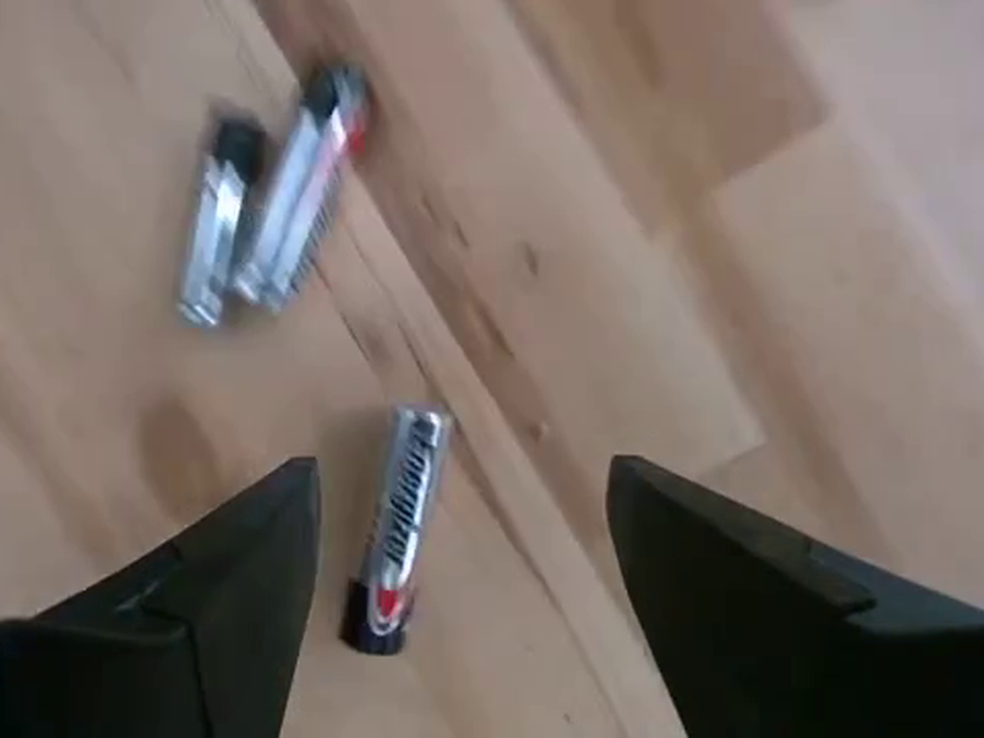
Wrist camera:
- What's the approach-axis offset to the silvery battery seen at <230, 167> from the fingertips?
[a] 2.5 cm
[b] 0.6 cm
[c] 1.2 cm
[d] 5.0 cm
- d
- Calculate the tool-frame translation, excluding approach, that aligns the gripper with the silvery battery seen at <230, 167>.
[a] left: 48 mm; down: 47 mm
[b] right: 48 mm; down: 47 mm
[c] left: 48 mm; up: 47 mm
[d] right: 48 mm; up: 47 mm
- c
